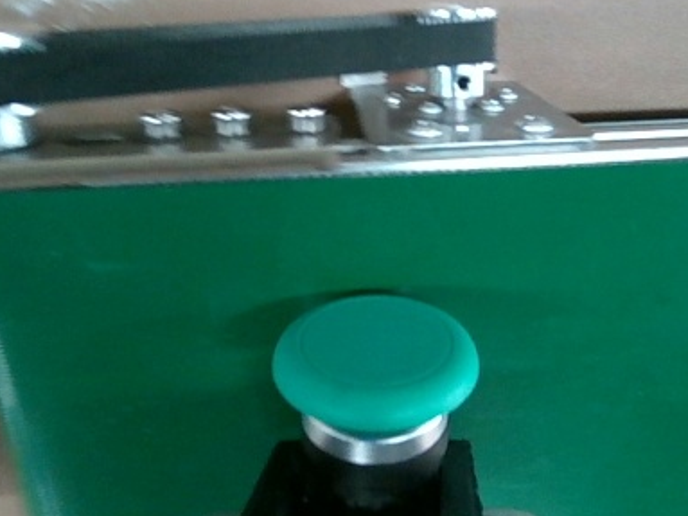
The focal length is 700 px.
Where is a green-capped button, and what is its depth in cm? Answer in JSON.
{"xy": [372, 364], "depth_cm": 13.3}
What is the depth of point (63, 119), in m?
0.139
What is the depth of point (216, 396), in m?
0.156
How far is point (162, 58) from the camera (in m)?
0.138
